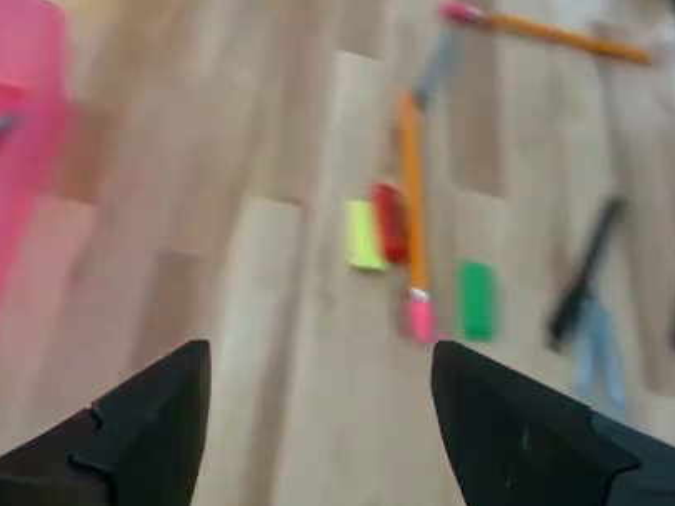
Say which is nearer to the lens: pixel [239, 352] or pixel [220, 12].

pixel [239, 352]

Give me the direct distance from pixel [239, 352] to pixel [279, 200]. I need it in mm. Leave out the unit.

104

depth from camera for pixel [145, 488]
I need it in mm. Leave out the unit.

64

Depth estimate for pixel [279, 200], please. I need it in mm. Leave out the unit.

345

